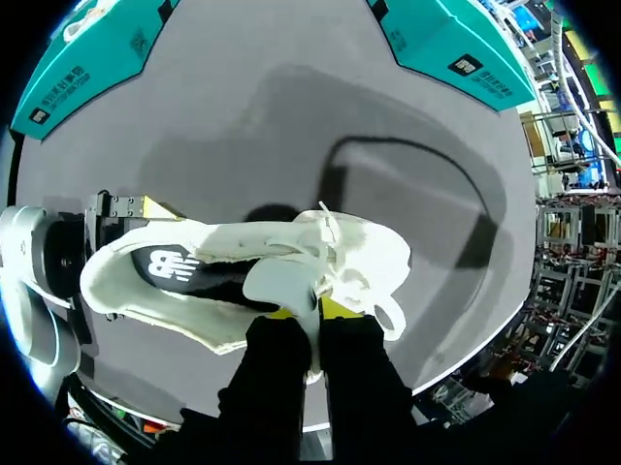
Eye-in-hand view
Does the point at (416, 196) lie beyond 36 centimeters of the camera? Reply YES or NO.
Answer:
NO.
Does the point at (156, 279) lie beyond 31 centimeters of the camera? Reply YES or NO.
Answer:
NO.
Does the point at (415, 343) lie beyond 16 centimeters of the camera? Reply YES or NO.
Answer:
YES.
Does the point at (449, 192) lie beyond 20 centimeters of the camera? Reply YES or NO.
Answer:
YES.
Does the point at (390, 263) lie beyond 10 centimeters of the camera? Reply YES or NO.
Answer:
YES.
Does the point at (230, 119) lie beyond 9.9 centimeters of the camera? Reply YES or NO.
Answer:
YES.
